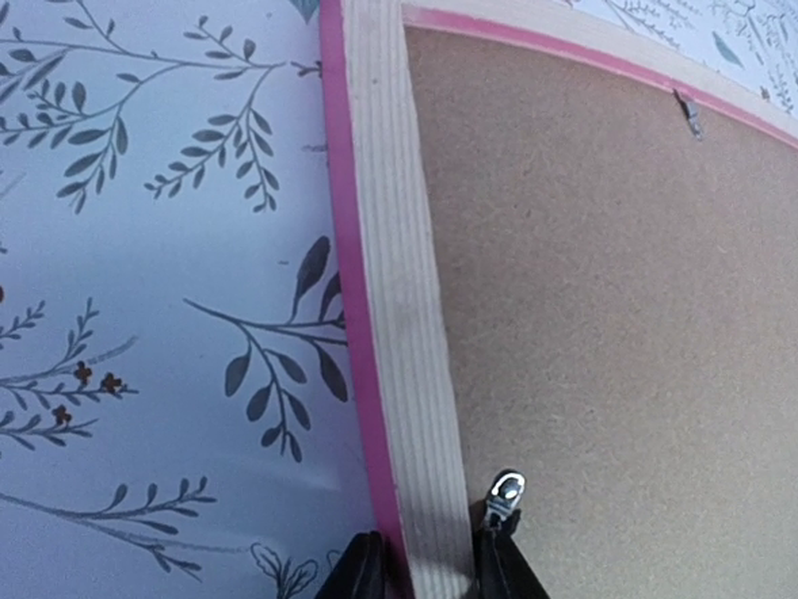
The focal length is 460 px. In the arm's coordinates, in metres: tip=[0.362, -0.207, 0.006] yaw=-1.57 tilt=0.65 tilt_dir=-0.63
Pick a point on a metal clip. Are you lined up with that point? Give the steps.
Metal clip: pixel (691, 109)
Spot straight below the gripper: (430, 552)
Error right in the picture ≈ 0.125 m
Error up in the picture ≈ 0.145 m
Picture right, in the arm's axes = (cos(yaw), sin(yaw)) = (cos(-1.57), sin(-1.57)) = (0.001, -1.000)
Picture up, in the arm's axes = (-sin(yaw), cos(yaw)) = (1.000, 0.001)
Move = error right · picture right + error up · picture up = 0.125 · (0.001, -1.000) + 0.145 · (1.000, 0.001) = (0.145, -0.125) m
Goal = tip + move = (0.362, -0.207) + (0.145, -0.125) = (0.507, -0.332) m
Distance to move = √(0.145² + (-0.125)²) = 0.191 m
Lined up (within 0.02 m)? 0.191 ≥ 0.02, so no
